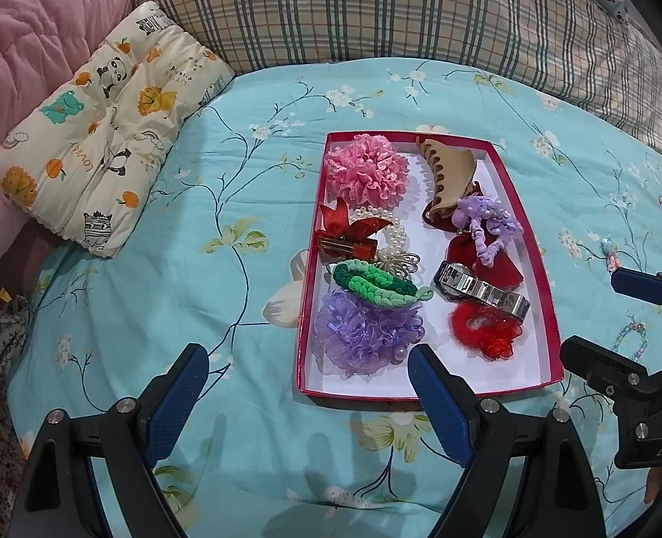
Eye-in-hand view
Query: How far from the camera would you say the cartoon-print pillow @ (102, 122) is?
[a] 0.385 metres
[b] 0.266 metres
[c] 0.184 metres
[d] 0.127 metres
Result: b
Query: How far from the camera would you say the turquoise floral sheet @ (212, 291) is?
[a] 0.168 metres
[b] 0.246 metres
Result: b
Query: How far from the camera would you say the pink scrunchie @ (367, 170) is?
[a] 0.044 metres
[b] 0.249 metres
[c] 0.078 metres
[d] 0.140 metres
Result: b
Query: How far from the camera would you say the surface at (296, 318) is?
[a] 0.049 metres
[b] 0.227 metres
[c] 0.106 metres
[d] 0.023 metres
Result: b
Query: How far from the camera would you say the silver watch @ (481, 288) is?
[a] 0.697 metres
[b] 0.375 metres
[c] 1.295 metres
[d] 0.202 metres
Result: d
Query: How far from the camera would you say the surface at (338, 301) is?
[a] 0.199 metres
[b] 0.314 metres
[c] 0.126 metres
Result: a
